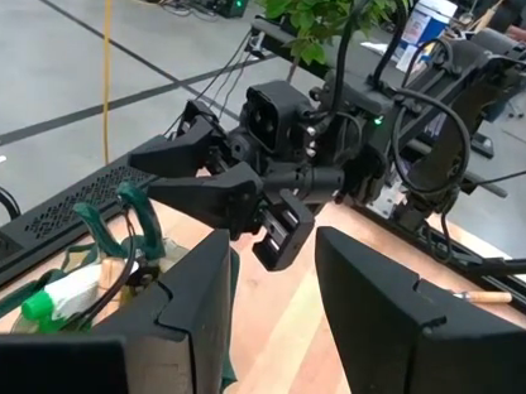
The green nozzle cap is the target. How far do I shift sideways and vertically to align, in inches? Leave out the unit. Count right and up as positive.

-5.2, -4.3

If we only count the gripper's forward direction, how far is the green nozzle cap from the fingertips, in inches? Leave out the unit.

4.4

